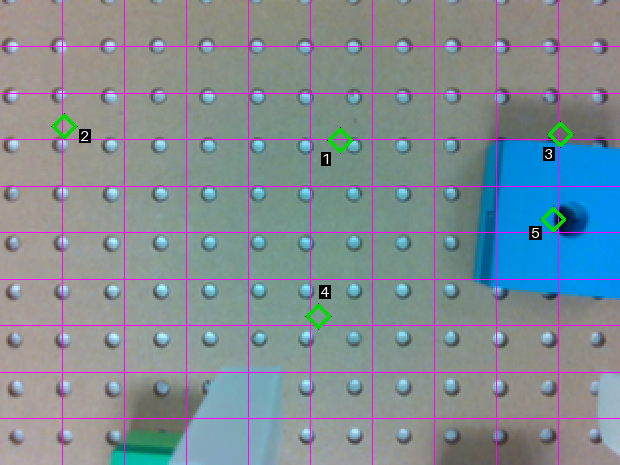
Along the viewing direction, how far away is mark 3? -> 30.9cm
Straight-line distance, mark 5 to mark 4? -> 12.4cm
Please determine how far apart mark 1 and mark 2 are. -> 14.2cm
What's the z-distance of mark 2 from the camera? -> 30.7cm
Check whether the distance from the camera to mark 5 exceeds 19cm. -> Yes
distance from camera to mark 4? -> 31.1cm
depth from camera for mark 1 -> 30.8cm
